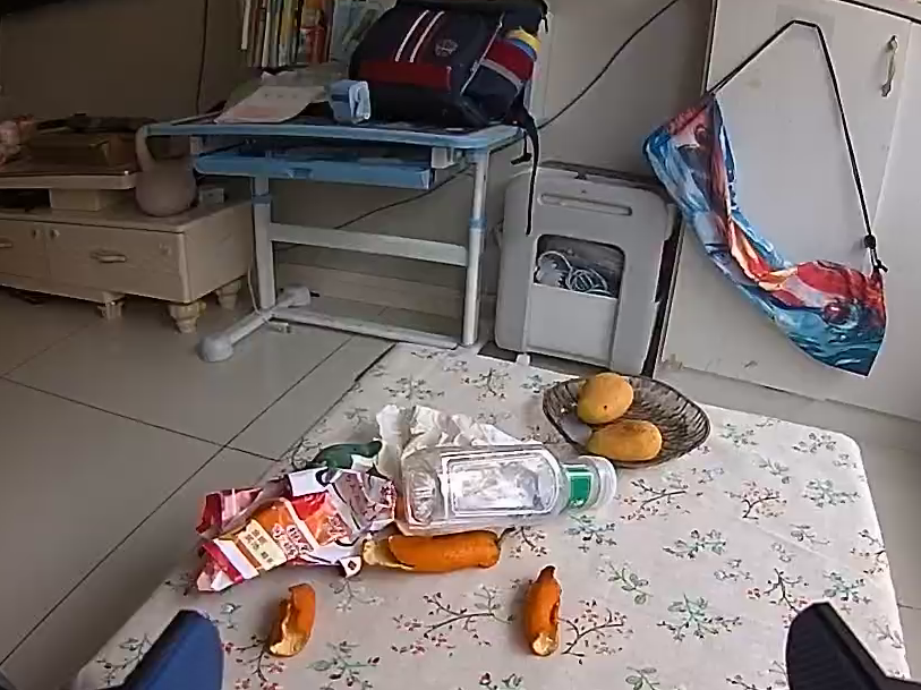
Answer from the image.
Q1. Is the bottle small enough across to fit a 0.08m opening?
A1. Yes

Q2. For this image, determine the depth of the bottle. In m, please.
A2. About 0.439m

